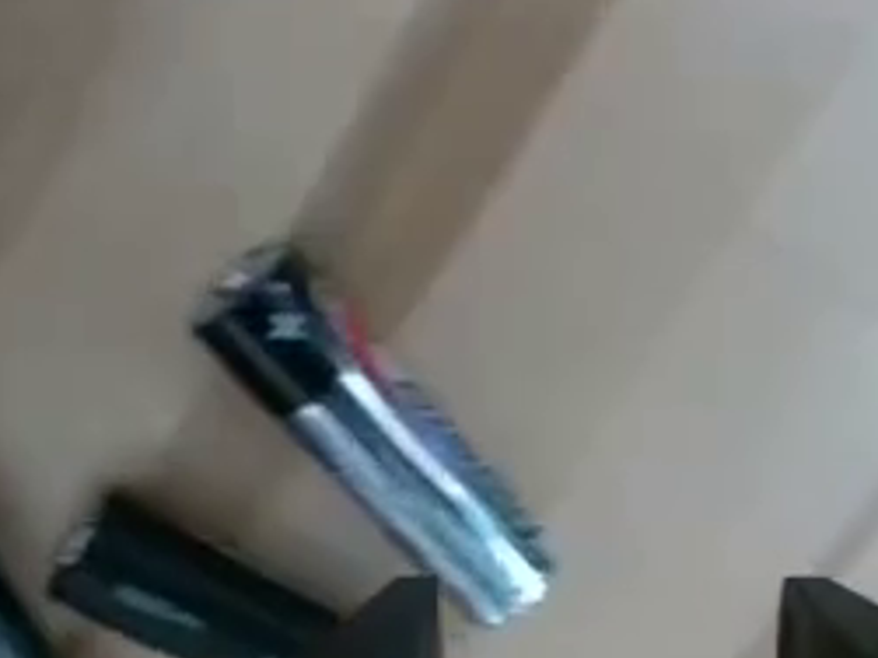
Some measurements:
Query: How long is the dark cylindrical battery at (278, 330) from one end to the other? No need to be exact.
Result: 0.06 meters
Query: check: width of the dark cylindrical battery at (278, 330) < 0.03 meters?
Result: yes
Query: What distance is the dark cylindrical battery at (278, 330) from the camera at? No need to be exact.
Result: 0.13 meters
